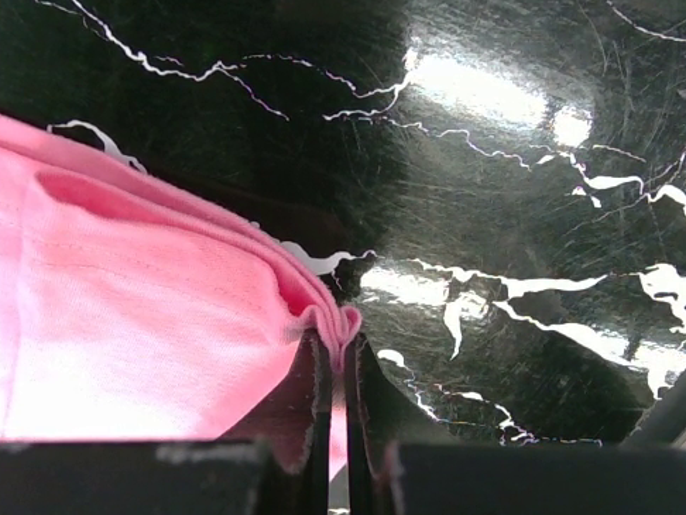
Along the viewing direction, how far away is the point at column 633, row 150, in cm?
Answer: I'd estimate 14.3 cm.
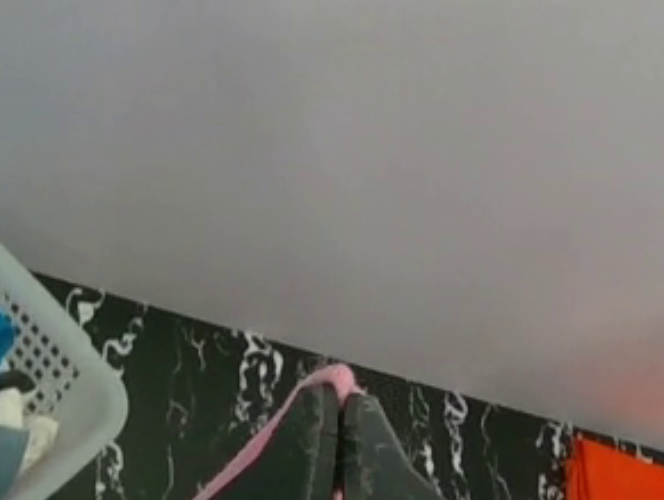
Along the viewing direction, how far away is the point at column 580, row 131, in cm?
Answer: I'd estimate 61.7 cm.
